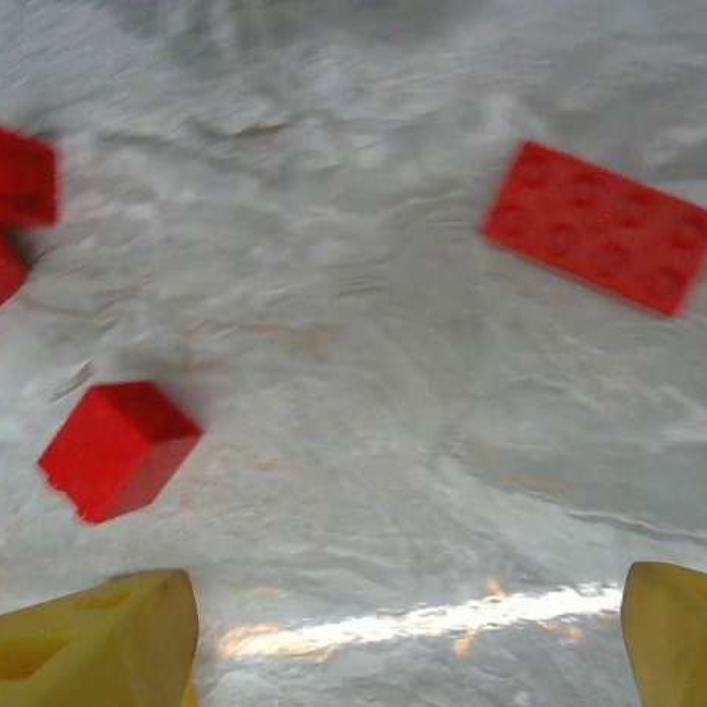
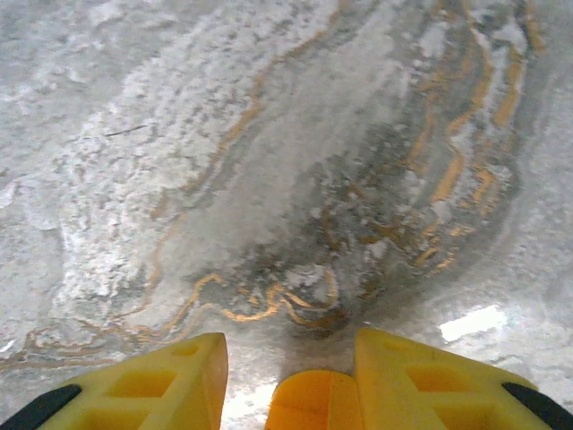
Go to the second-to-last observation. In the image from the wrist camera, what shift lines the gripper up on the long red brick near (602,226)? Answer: Right: 5.8cm, up: 3.5cm
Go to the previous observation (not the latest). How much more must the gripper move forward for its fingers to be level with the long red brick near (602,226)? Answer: Roughly 10.8cm
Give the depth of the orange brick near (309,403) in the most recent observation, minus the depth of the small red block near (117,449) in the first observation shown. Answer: -10.0cm
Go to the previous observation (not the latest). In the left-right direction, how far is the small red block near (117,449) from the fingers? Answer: Left: 9.7cm
